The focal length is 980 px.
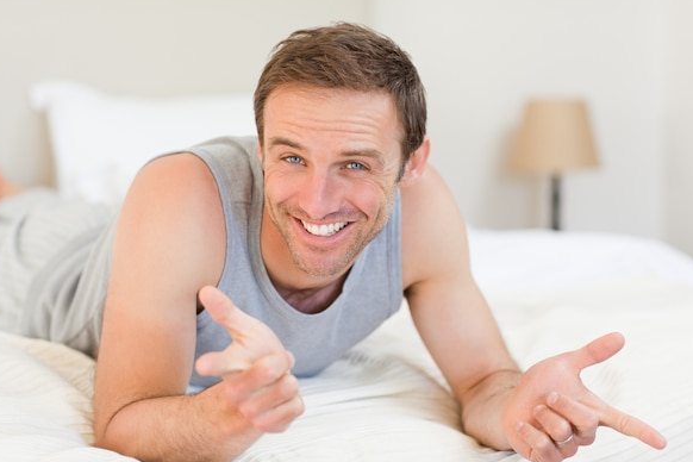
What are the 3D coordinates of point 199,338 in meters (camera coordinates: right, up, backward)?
(-0.20, -0.14, -1.31)

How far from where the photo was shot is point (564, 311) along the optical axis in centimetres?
179

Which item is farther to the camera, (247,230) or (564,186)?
(564,186)

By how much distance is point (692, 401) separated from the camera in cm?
125

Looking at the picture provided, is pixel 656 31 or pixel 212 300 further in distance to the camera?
pixel 656 31

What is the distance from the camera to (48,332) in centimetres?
168

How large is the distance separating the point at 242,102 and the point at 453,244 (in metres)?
1.66

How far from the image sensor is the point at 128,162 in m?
2.74

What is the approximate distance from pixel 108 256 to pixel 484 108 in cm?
235

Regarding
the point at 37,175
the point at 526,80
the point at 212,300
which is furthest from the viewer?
the point at 526,80

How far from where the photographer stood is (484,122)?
3616 mm

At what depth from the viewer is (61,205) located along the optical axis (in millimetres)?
1965

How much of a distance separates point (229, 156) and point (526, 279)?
1.07 metres

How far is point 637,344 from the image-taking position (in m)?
1.52

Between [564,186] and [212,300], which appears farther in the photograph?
[564,186]

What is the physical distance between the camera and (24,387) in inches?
49.8

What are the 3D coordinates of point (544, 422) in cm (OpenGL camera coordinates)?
(21, -20, -102)

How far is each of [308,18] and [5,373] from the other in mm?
2109

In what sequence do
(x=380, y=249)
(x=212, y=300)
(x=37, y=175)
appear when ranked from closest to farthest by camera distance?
(x=212, y=300) < (x=380, y=249) < (x=37, y=175)

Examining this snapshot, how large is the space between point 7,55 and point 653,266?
6.52 feet

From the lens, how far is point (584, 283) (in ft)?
7.09

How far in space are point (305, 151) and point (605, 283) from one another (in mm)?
1186

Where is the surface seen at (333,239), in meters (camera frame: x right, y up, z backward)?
(-0.02, -0.01, -1.19)
